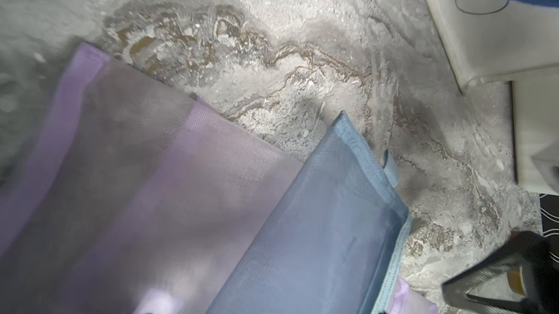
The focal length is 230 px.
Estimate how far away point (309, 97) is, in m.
0.16
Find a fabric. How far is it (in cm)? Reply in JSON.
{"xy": [117, 230], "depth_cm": 11.1}
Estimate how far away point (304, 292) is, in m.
0.16
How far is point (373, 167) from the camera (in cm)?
20.4
